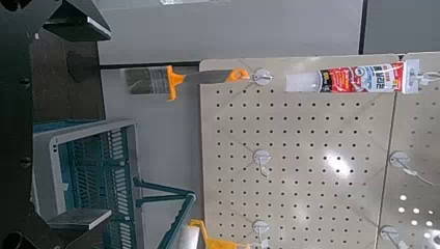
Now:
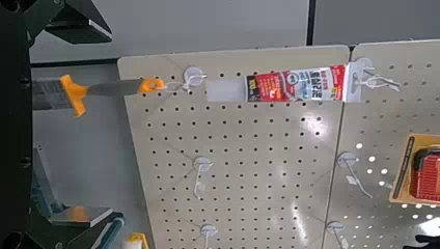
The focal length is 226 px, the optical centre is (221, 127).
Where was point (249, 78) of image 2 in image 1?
[322, 71]
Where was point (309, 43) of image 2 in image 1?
[361, 53]
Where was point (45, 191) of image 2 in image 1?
[132, 164]
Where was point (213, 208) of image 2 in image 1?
[267, 202]
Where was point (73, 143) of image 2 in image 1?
[145, 135]
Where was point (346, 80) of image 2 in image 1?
[404, 74]
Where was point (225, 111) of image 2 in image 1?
[287, 108]
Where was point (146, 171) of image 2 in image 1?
[209, 162]
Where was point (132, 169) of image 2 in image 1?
[193, 162]
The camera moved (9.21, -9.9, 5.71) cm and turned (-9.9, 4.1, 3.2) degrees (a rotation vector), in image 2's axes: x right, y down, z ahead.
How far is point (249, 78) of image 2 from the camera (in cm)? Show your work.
In image 1: (322, 71)
Lens distortion: small
Corrected for the turn = (322, 71) rotated by (9.9, -4.1, -3.2) degrees = (304, 24)
Shift in x = 304 - 249 = 55 px
Pixels from centre = 304 - 221 = 83 px
Depth = (focal length * move right - pixels from centre * move ahead) / shift = (226 * 9.21 - 83 * 5.71) / 55 = (2081.46 - 473.93) / 55 = 1607.53 / 55 = 29.2 cm
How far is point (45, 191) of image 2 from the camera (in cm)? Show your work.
In image 1: (132, 164)
Lens distortion: small
Corrected for the turn = (132, 164) rotated by (9.9, -4.1, -3.2) degrees = (115, 131)
Shift in x = 115 - 45 = 70 px
Pixels from centre = 115 - 221 = -106 px
Depth = (focal length * move right - pixels from centre * move ahead) / shift = (226 * 9.21 - (-106) * 5.71) / 70 = (2081.46 - (-605.26)) / 70 = 2686.72 / 70 = 38.4 cm
